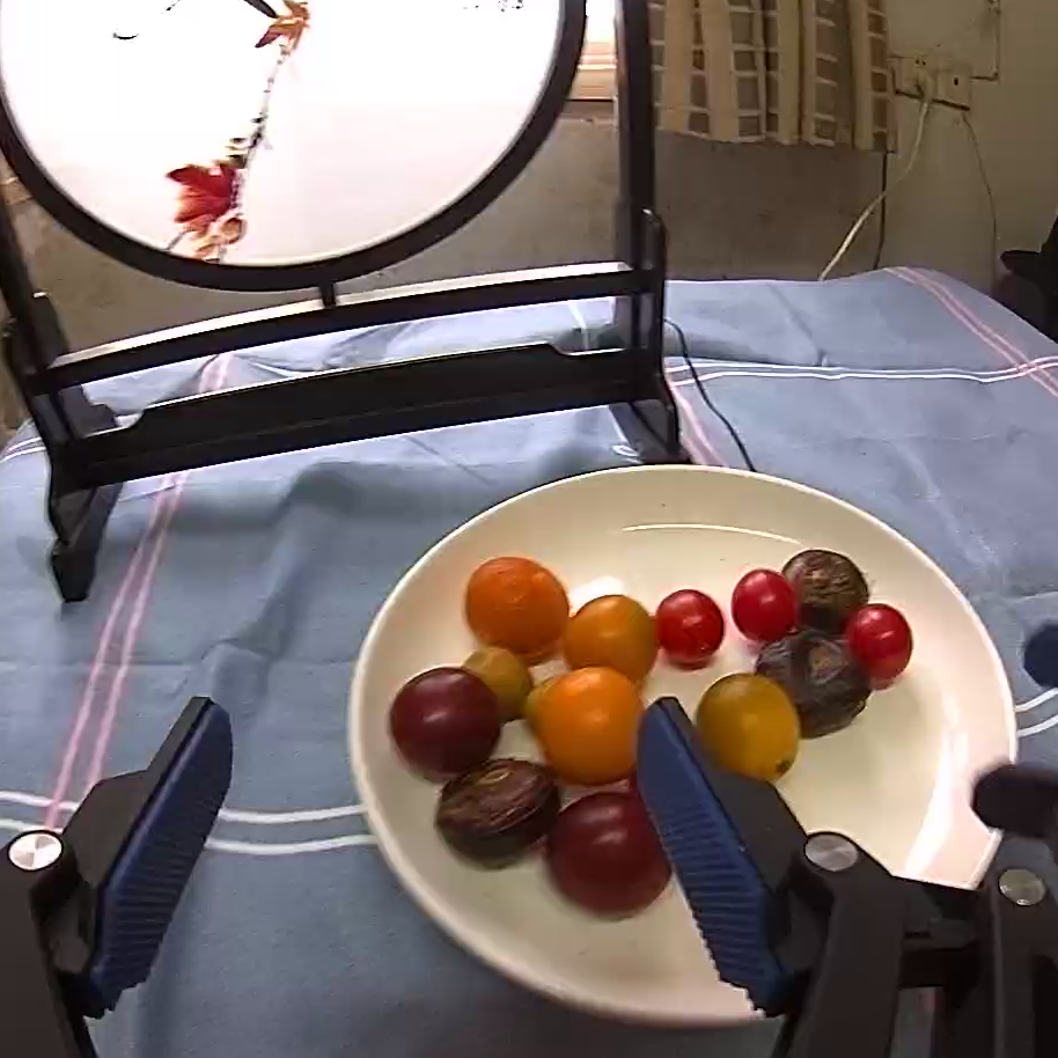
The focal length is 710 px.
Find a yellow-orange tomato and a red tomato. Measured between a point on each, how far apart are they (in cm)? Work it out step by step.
Yellow-orange tomato: pixel (515, 602), depth ≈ 27.4 cm
Red tomato: pixel (689, 624), depth ≈ 26.4 cm
Difference in the image plane ≈ 6.9 cm
Depth difference = 27.4 - 26.4 = 1.0 cm
Straight-line distance = √(difference in the image plane² + depth difference²) = √(6.9² + 1.0²) = 7.0 cm
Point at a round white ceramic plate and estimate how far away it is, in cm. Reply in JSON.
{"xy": [889, 780], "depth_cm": 21.4}
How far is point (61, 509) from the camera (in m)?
0.361
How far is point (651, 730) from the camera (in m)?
0.112
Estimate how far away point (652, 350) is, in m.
0.372
